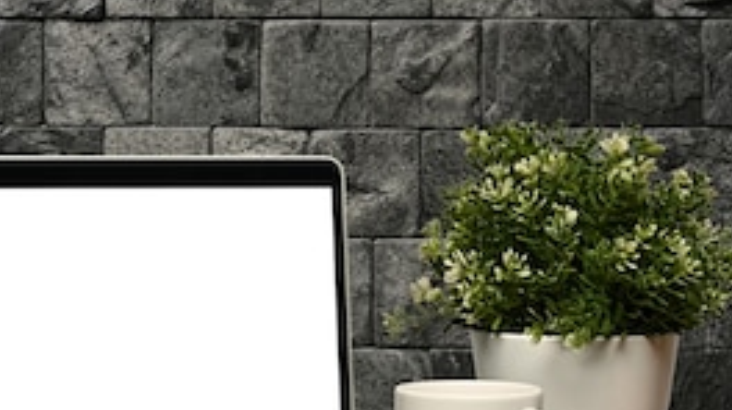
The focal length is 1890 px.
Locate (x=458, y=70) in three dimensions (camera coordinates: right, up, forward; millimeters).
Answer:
(136, 196, 2767)

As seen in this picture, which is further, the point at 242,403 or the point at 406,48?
the point at 406,48

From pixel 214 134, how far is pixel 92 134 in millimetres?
180

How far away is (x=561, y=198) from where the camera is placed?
4.27 ft

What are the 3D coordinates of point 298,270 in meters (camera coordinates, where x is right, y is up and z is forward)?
(-0.04, -0.04, 1.23)

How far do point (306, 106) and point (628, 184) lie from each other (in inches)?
59.4

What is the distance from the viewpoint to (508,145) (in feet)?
4.40

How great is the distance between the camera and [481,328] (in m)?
1.31

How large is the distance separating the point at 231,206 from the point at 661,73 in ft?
5.32

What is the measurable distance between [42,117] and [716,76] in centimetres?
99

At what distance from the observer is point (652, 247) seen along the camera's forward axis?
129cm

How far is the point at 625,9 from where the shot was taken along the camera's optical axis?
276 centimetres

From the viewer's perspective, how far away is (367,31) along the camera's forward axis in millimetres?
2780

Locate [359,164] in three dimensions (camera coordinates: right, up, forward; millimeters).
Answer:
(-10, 58, 2767)

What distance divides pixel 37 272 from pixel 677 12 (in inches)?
68.4

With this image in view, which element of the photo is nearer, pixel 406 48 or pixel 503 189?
pixel 503 189

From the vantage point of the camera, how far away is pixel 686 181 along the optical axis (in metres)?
1.32

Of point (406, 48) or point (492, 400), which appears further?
point (406, 48)

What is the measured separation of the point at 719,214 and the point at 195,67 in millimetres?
791

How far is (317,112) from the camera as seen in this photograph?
278cm

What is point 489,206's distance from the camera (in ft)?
4.31
